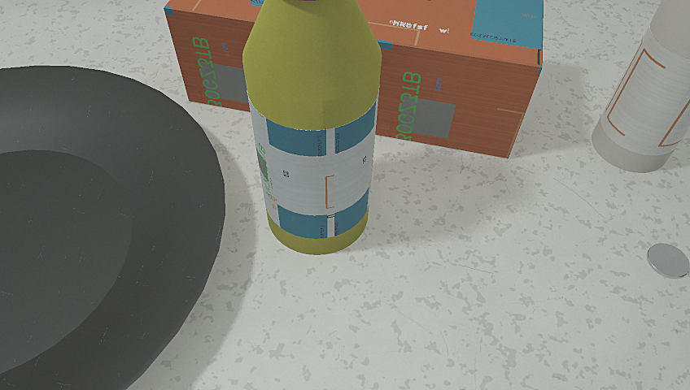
Which of the two, the coin seen at x=668, y=261 or pixel x=281, y=30, is further from the camera?
The coin seen at x=668, y=261
Which of the two, pixel x=50, y=375 or pixel x=220, y=0, is further from the camera?
Pixel x=220, y=0
Which of the two, pixel x=630, y=41 or the box seen at x=426, y=65, is further from the camera?
Pixel x=630, y=41
Quick one: depth of pixel x=662, y=60?
About 26.5 cm
What's the z-distance of pixel x=196, y=37 from the camera?
About 30.4 cm
What is the distance between the camera and pixel x=45, y=232?
About 27.8 cm
